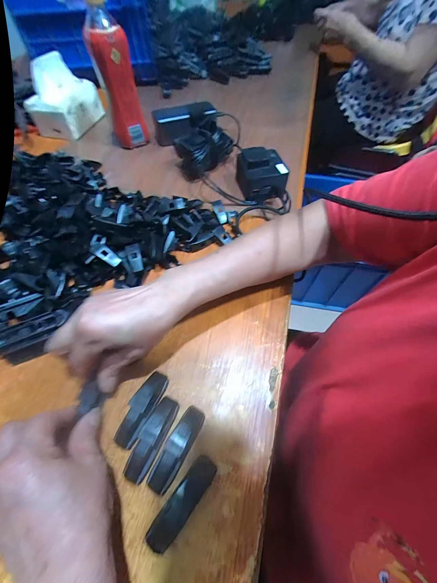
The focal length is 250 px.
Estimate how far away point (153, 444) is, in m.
0.222
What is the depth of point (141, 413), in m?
0.233
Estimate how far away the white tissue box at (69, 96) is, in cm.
53.2
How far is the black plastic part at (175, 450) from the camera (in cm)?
22.9
